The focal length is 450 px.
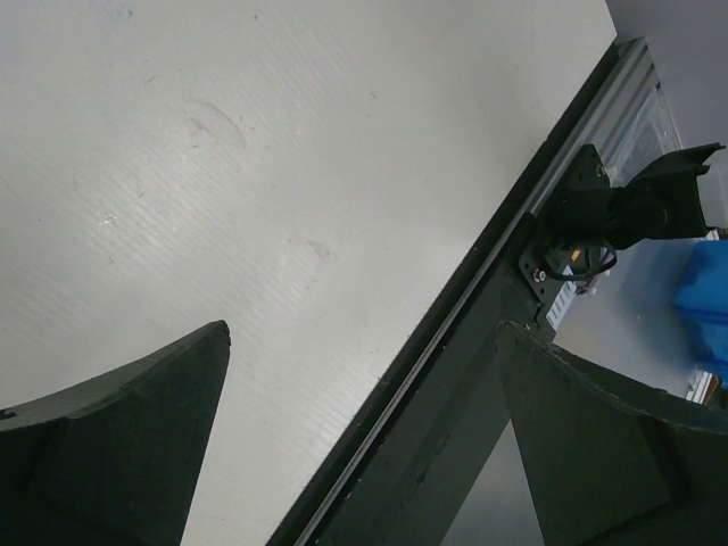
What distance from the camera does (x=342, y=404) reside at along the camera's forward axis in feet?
1.151

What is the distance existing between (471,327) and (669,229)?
0.193 metres

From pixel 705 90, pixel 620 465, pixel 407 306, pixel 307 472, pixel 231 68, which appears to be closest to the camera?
pixel 620 465

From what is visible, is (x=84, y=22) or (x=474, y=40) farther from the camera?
(x=474, y=40)

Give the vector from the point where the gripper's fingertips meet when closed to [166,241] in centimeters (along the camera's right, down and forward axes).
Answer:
(-12.0, -4.1, 12.1)

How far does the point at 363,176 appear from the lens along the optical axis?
0.350 m

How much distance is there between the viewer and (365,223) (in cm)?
35.4

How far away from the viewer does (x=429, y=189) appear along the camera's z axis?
15.38 inches

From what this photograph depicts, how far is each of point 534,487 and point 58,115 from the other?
279mm

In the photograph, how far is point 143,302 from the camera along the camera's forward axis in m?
0.264

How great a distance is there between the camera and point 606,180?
544 mm

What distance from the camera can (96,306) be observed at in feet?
0.821

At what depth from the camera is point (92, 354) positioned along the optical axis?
250mm

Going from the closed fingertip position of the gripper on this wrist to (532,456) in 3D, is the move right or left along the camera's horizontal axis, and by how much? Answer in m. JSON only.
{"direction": "right", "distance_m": 0.045}

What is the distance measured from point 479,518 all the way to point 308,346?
276 mm

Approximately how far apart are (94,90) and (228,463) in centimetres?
24.2

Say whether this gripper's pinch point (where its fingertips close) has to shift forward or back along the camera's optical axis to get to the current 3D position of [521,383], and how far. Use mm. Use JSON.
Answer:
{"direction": "back", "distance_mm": 26}

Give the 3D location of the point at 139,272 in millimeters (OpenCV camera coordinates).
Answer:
(-135, -5, 262)

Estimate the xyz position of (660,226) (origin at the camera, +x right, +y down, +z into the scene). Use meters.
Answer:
(0.258, -0.047, 0.389)

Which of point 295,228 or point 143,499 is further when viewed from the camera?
point 295,228

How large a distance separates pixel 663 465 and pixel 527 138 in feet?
1.490

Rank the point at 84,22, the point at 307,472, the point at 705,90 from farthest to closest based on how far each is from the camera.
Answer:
the point at 705,90
the point at 307,472
the point at 84,22

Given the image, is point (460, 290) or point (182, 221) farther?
point (460, 290)

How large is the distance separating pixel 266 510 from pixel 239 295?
157 mm

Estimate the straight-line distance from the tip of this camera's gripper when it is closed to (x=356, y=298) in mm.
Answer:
204

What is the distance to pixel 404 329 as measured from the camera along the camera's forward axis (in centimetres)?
38.3

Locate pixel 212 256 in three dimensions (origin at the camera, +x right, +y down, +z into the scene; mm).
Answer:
(-99, -15, 286)
